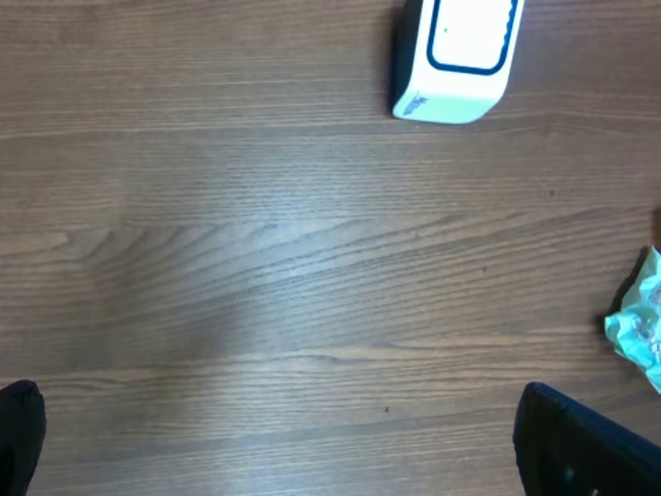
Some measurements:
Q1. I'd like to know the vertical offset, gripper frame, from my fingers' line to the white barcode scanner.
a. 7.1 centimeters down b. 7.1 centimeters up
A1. b

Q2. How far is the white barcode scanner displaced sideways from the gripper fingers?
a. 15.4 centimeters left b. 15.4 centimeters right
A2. b

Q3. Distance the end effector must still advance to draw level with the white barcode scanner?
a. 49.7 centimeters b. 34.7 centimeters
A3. b

